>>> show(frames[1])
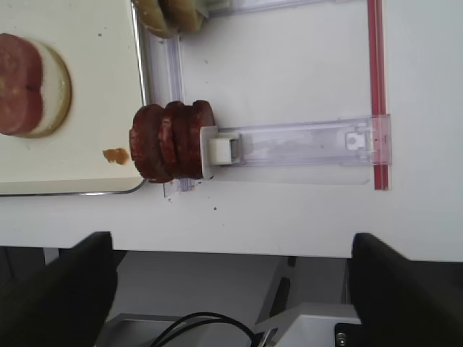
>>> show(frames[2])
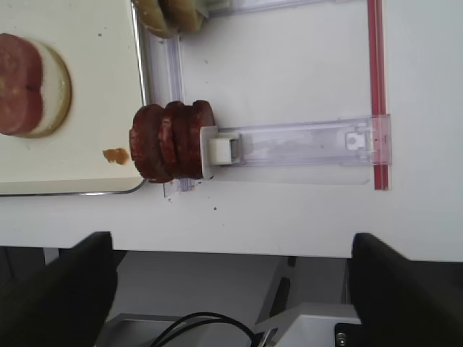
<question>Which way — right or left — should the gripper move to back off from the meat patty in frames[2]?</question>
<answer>right</answer>
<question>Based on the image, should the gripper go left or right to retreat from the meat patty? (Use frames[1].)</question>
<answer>right</answer>
